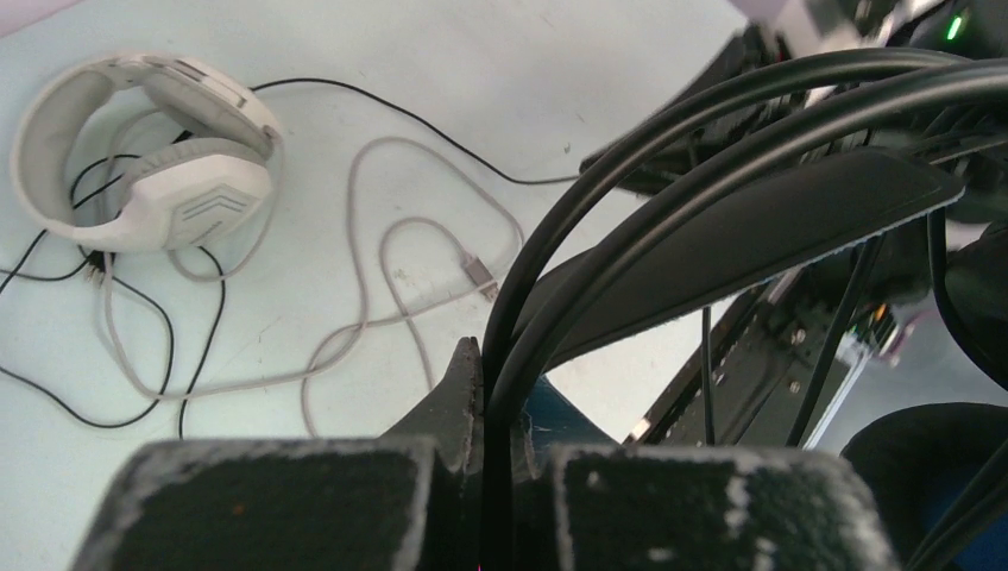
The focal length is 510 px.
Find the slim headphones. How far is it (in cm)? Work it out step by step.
Pixel: (197, 184)
Opposite edges: (146, 54), (146, 250)
Apparent size = 250 - 54 = 196 px
Actual size ≈ 16.4 cm
Distance = focal length * actual size / apparent size = 510 * 16.4 / 196 = 42.7 cm
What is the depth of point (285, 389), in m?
0.448
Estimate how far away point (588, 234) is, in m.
0.554
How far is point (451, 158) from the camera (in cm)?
55.0
